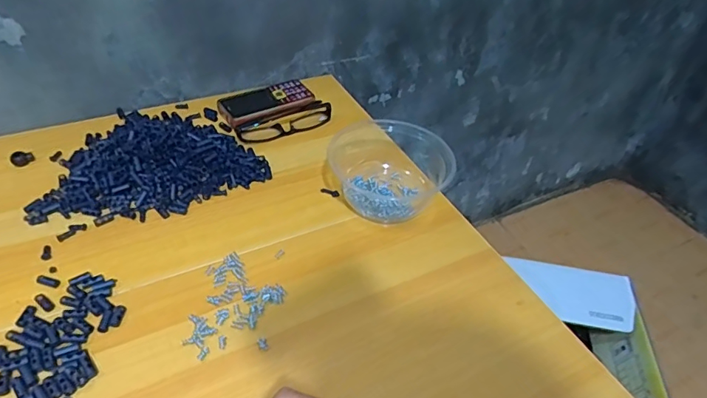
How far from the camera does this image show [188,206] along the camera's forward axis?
519 mm

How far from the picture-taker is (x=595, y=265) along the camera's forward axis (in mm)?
1186

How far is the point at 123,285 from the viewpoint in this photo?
17.24 inches

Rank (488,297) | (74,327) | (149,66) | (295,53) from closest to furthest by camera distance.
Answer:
1. (74,327)
2. (488,297)
3. (149,66)
4. (295,53)

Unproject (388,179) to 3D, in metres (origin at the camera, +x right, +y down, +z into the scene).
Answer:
(0.043, -0.023, 0.574)

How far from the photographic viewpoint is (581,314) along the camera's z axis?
0.86 m

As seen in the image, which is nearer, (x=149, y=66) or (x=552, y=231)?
(x=149, y=66)

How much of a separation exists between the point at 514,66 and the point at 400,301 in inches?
27.22

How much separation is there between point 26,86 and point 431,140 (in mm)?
484

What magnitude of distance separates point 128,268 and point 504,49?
2.521 feet

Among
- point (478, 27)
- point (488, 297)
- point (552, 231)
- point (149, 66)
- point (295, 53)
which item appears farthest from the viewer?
point (552, 231)

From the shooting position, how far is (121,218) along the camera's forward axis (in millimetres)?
499

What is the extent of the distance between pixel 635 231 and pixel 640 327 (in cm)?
45.6

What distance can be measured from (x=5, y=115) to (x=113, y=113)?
117 millimetres

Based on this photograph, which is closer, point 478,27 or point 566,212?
point 478,27

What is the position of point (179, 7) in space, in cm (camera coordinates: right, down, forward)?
(-21.8, -24.1, 60.8)

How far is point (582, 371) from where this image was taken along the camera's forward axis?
410mm

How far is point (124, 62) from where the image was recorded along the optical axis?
2.017 feet

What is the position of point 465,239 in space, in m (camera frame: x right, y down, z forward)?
(0.120, 0.043, 0.509)

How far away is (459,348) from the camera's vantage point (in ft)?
1.35

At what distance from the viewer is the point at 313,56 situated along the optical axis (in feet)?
2.40

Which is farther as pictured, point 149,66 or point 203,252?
point 149,66

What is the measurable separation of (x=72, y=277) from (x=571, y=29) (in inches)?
38.59
